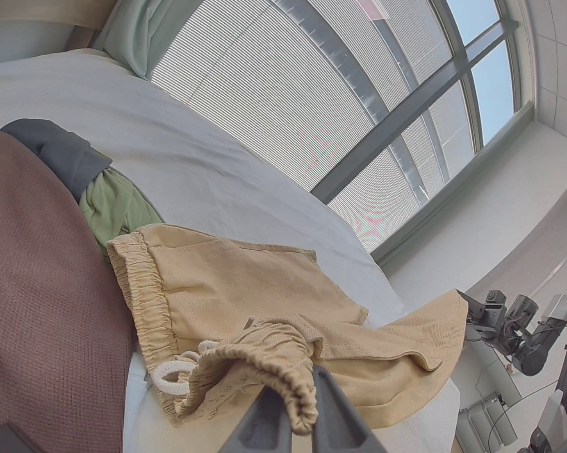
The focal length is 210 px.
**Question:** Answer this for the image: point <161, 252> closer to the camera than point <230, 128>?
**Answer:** Yes.

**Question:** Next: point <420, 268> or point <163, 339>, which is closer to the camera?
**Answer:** Point <163, 339>.

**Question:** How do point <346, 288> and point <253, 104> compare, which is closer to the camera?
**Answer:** Point <346, 288>.

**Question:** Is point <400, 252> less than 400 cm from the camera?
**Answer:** Yes.

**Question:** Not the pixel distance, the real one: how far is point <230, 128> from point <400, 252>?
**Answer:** 185.9 cm.

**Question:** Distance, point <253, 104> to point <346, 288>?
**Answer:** 103.5 cm.

